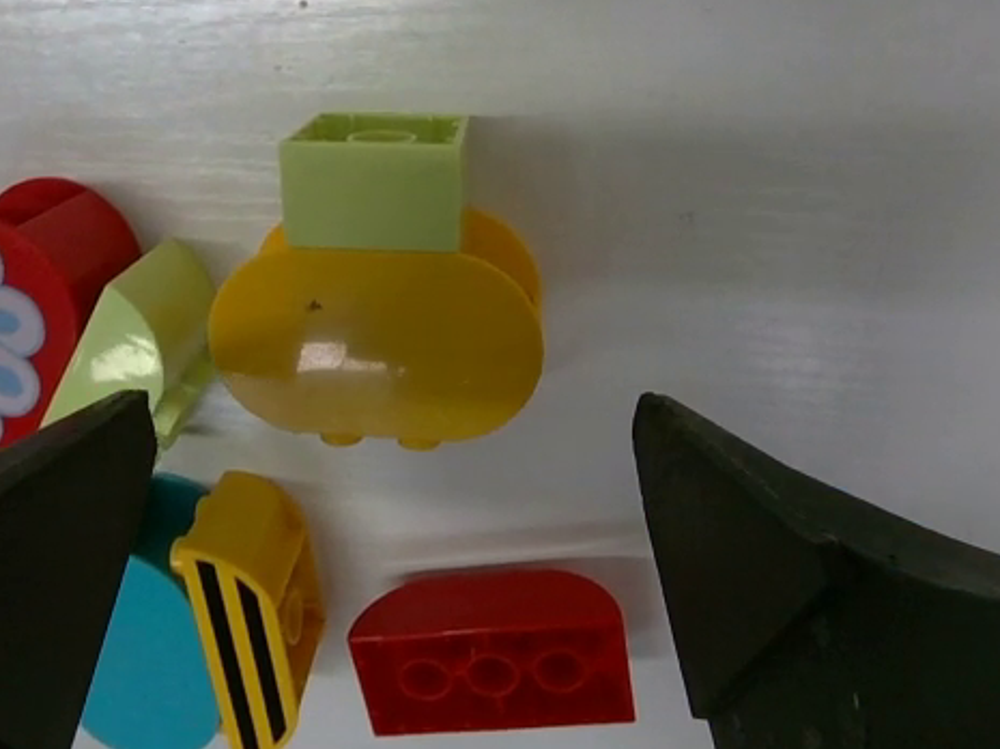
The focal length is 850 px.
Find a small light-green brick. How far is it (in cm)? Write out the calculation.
Pixel: (377, 179)
Endpoints: (281, 177), (464, 184)
Apparent size = √((464 - 281)² + (184 - 177)²) = 183 px
True size ≈ 3.2 cm
Distance from the camera = focal length × true size / apparent size = 850 × 3.2 / 183 = 14.9 cm
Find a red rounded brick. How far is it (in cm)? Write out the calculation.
Pixel: (491, 648)
Endpoints: (352, 657), (627, 642)
Apparent size = √((627 - 352)² + (657 - 642)²) = 275 px
True size ≈ 6.3 cm
Distance from the camera = focal length × true size / apparent size = 850 × 6.3 / 275 = 19.5 cm
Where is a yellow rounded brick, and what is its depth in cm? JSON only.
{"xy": [373, 338], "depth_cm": 15.6}
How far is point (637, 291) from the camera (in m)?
0.179
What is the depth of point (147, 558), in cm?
18.5
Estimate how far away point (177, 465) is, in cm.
20.9
